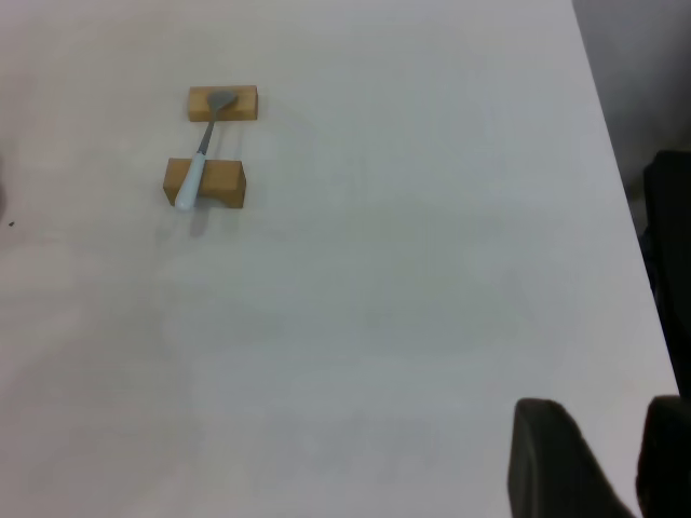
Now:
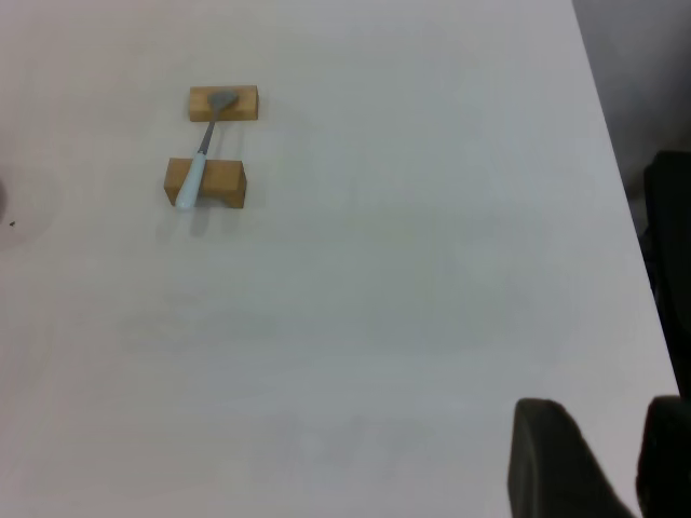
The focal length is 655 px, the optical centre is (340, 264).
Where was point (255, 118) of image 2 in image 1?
[254, 117]
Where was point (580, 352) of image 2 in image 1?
[580, 352]
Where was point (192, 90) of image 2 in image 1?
[191, 90]
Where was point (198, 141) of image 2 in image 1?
[197, 142]
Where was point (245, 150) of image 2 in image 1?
[244, 150]
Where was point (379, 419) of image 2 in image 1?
[378, 420]
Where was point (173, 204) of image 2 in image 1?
[172, 204]
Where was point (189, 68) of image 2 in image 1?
[188, 68]
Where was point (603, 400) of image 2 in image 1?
[602, 401]
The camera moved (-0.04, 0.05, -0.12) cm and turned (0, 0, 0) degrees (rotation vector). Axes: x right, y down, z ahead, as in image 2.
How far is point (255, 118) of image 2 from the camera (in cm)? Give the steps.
Same point in image 1: (254, 117)
Lens distortion: small
With the camera's turn undone = (254, 117) rotated by (0, 0, 0) degrees = (254, 117)
Disparity in x = 254 - 255 = -1 px, too small to triangulate
Estimated depth ~ 59.2 cm
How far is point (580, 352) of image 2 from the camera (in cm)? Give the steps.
Same point in image 1: (580, 352)
Lens distortion: small
With the camera's turn undone = (580, 352) rotated by (0, 0, 0) degrees = (580, 352)
Disparity in x = 580 - 580 = 0 px, too small to triangulate
Estimated depth ~ 48.3 cm
